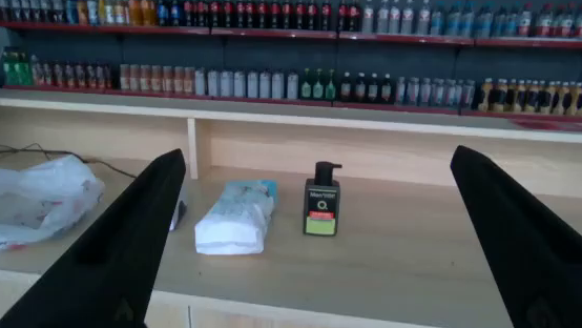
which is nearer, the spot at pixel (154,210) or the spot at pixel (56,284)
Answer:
the spot at pixel (56,284)
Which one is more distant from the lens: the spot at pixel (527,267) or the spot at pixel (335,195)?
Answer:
the spot at pixel (335,195)
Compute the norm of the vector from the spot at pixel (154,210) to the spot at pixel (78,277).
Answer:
3 cm
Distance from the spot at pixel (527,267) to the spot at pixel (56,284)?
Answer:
10 cm
